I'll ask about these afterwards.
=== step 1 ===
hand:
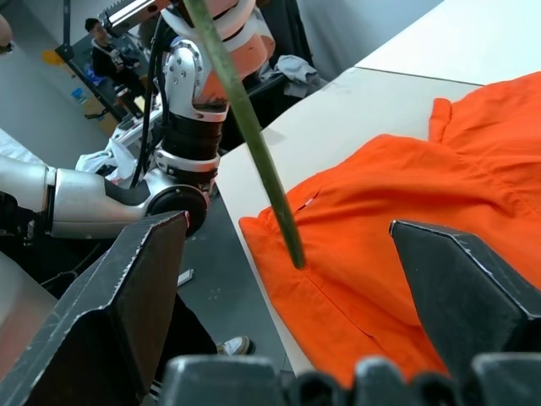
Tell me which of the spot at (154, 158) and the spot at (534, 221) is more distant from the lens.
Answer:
The spot at (154, 158).
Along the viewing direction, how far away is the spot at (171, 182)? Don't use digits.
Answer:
Thirty-two centimetres.
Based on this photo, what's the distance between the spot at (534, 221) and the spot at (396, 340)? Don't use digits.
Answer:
Fourteen centimetres.
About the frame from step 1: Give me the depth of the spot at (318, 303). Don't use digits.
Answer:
Thirty-one centimetres.
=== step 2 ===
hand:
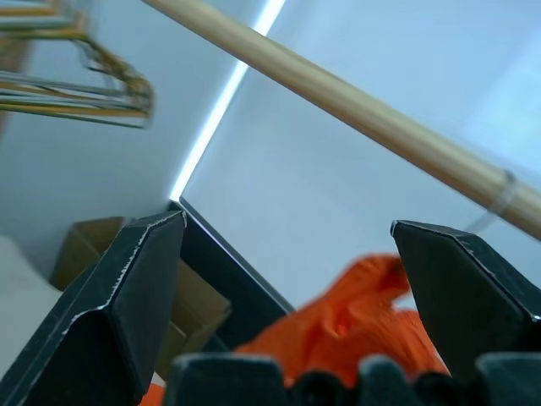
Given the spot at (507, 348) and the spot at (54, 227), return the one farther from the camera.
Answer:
The spot at (54, 227).
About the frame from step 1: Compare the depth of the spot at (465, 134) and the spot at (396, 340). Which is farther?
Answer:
The spot at (465, 134).
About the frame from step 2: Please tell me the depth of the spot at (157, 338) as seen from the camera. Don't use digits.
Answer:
Eight centimetres.
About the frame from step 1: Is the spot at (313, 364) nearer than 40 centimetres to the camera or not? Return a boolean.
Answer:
True
